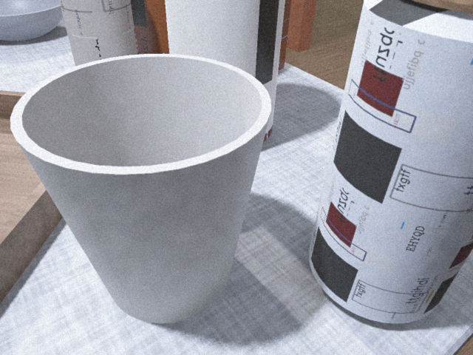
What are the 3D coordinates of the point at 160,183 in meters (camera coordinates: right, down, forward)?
(-0.019, 0.001, 0.095)

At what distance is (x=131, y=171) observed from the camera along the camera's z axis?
0.303 feet

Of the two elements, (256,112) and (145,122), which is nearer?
(256,112)

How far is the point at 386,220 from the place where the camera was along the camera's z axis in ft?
0.401

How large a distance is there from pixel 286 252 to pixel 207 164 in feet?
0.340

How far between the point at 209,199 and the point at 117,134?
7.3cm

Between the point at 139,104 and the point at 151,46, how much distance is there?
0.205 metres

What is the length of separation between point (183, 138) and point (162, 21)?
192mm

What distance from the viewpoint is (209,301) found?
158 millimetres

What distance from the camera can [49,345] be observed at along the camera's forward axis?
0.147 metres

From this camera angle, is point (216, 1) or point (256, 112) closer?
point (256, 112)

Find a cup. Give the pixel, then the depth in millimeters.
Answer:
(155,210), 102 millimeters

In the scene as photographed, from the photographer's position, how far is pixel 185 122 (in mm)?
166

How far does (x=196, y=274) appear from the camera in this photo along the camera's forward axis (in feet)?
0.441

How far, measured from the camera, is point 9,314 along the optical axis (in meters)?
0.156

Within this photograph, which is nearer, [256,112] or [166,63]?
[256,112]

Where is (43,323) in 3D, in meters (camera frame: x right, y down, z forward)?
(-0.079, 0.060, 0.154)

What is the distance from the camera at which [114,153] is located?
0.163m
